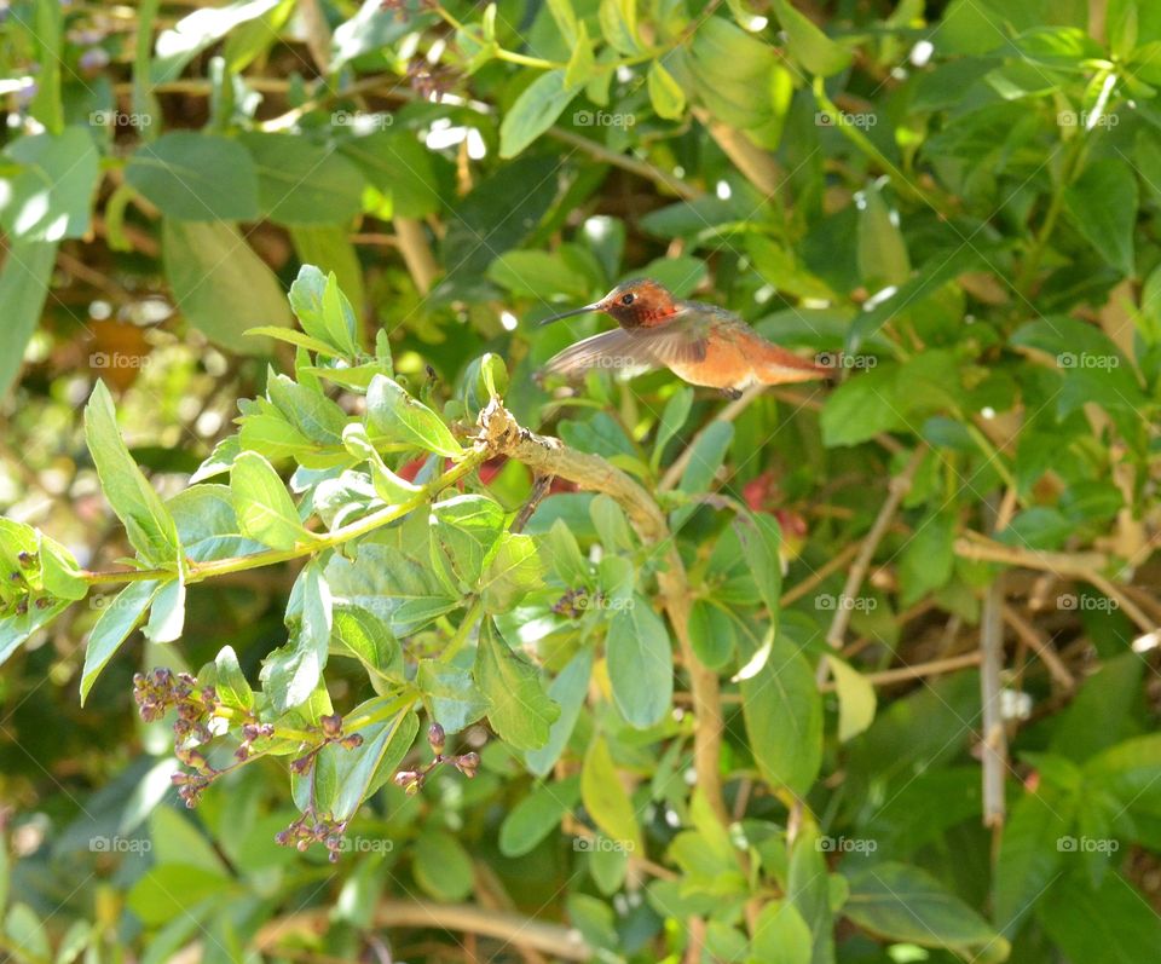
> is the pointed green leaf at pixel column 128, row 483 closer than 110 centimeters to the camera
Yes
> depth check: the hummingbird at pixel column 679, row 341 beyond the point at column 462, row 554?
Yes
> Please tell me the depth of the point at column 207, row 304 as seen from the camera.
85.9 centimeters
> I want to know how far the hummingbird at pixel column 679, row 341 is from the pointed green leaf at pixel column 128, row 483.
20.3 centimeters
